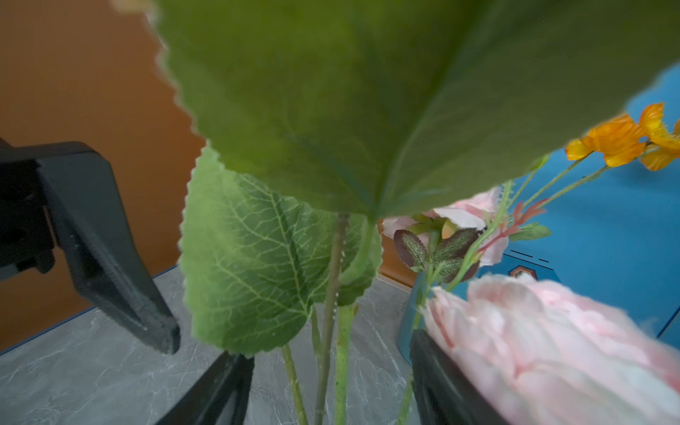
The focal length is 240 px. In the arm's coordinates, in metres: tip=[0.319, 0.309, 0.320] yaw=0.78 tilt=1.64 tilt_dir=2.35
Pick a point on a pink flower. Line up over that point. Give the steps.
Pink flower: at (558, 359)
Going straight down, the gripper lands at: (329, 341)
Error right in the image ≈ 0.053 m
Error up in the image ≈ -0.029 m
Image right, in the arm's axes = (cos(yaw), sin(yaw)) = (cos(0.78), sin(0.78)) = (0.711, 0.703)
Image up, in the arm's axes = (-sin(yaw), cos(yaw)) = (-0.703, 0.711)
Move = error right * image right + error up * image up = 0.053 * (0.711, 0.703) + (-0.029) * (-0.703, 0.711) = (0.058, 0.017) m
Target = tip + move = (0.319, 0.309) + (0.058, 0.017) = (0.377, 0.326) m
Distance to move = sqrt(0.058^2 + 0.017^2) = 0.060 m
Lined up before moving (within 0.02 m)? 0.060 >= 0.02, so no
